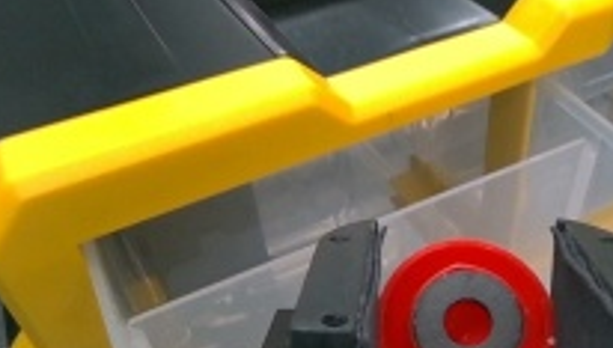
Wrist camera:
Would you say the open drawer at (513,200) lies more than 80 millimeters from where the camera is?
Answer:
yes
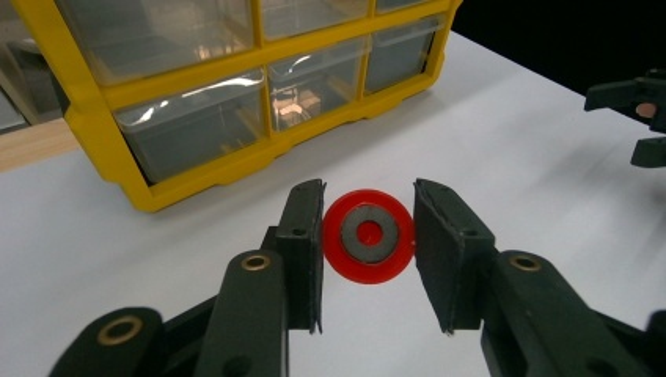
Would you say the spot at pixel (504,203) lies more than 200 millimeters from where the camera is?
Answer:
yes
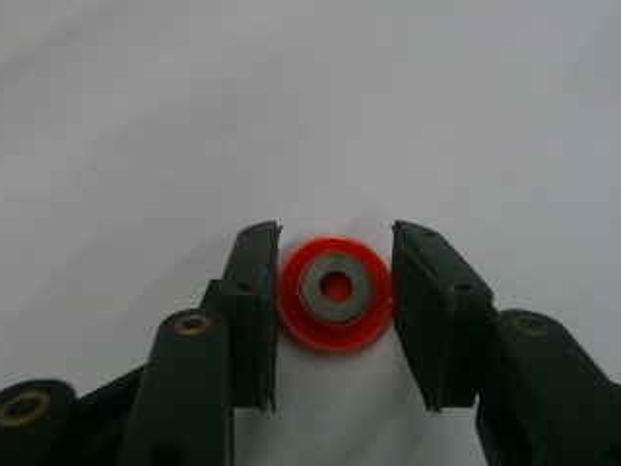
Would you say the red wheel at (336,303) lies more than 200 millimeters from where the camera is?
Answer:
no
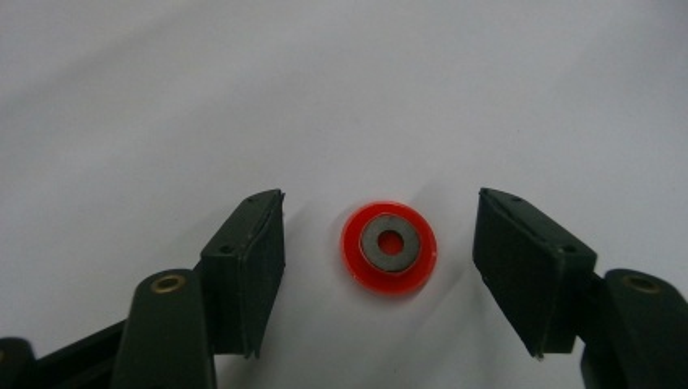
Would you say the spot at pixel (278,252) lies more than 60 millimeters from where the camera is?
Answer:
yes
